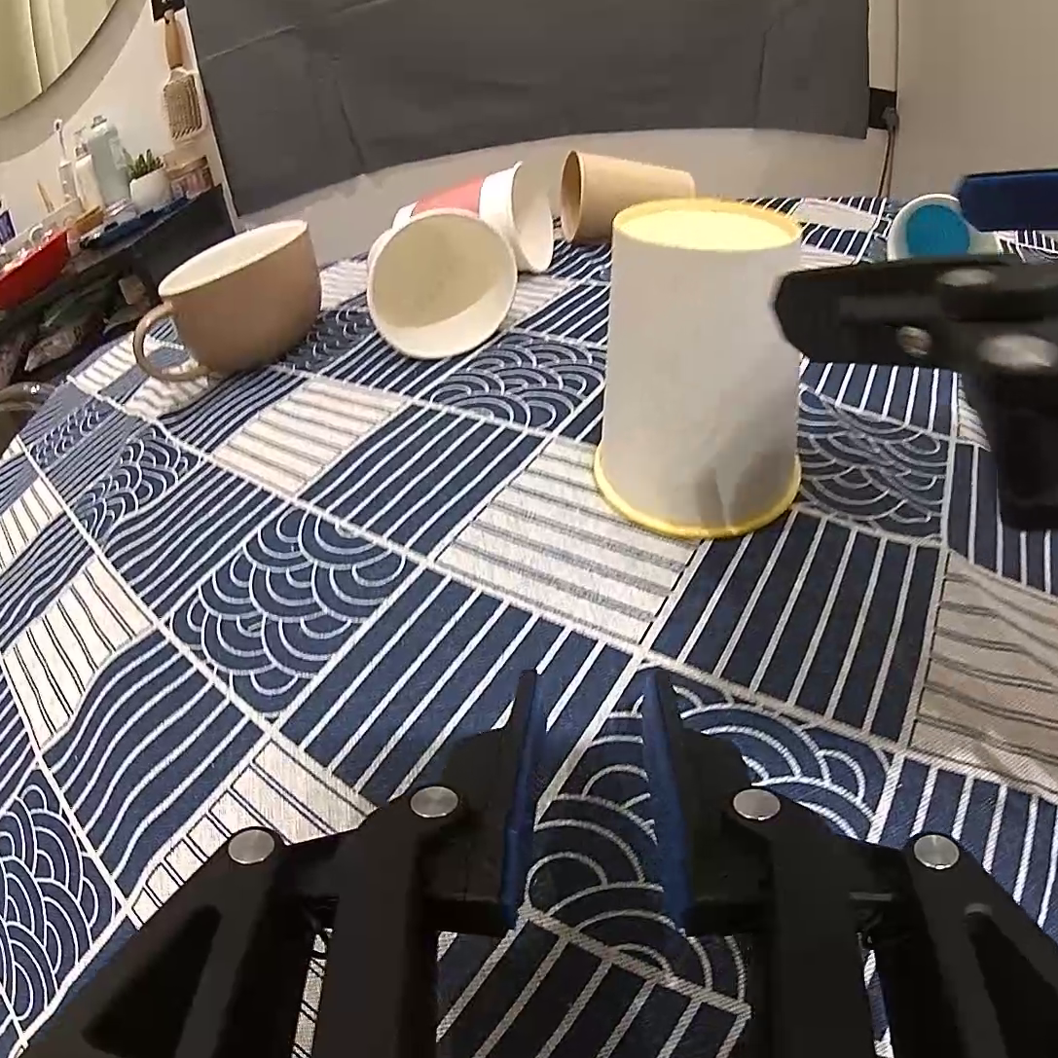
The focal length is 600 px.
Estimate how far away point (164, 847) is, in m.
0.118
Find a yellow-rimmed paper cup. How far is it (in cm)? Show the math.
Position in the image: (697, 457)
Opposite edges: (607, 368), (798, 368)
Span in the image = 798 − 607 = 191 px
Physical span ≈ 5.6 cm
Depth = focal length × physical span / span in the image = 600 × 5.6 / 191 = 17.6 cm
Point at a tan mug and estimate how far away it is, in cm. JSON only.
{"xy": [242, 304], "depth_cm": 26.5}
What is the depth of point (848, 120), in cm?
85.6
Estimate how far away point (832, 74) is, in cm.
78.7
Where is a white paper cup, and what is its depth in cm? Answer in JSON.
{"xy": [443, 273], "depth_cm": 27.4}
